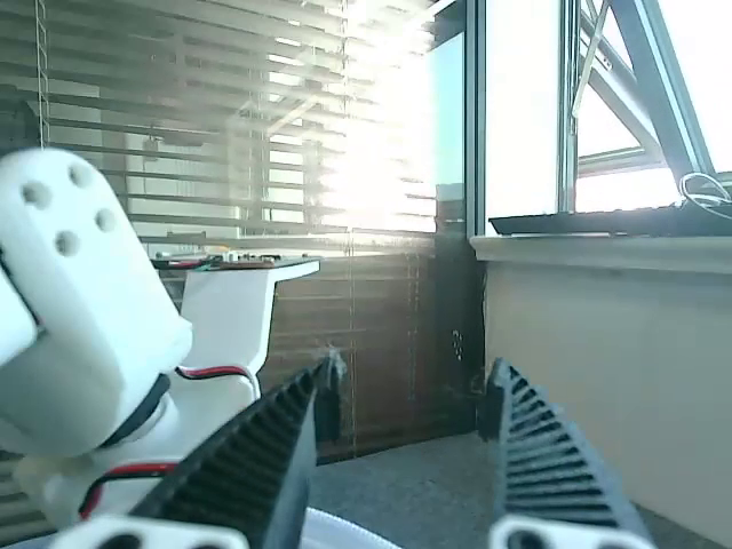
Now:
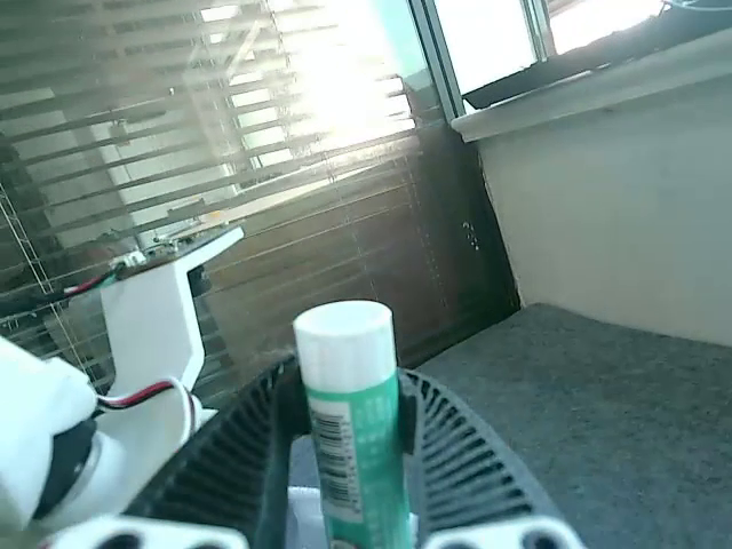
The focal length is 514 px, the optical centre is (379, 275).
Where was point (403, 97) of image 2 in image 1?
[431, 202]
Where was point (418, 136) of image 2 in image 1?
[435, 240]
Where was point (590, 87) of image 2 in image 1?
[605, 248]
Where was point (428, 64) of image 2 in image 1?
[464, 181]
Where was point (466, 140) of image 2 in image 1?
[478, 257]
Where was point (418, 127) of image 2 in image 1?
[437, 232]
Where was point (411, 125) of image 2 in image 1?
[432, 229]
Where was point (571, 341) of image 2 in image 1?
hidden
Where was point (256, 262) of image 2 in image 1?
hidden
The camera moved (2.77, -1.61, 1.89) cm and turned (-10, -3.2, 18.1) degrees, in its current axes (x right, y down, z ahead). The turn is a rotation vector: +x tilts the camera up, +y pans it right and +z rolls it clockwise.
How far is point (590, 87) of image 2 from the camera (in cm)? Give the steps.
Same point in image 1: (605, 248)
Lens distortion: small
With the camera's turn undone = (605, 248) rotated by (10, 3.2, -18.1) degrees = (613, 77)
Shift in x = 613 − 590 = 23 px
Pixels from centre = 613 − 379 = 234 px
Depth = (focal length × move right − pixels from centre × move ahead) ÷ shift = (514 × 2.77 − 234 × 1.89) ÷ 23 = (1423.78 − 442.26) ÷ 23 = 981.52 ÷ 23 = 42.7 cm
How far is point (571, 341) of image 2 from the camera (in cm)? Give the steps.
Same point in image 1: hidden, so can't triangulate
Estimated depth ≈ 58.6 cm
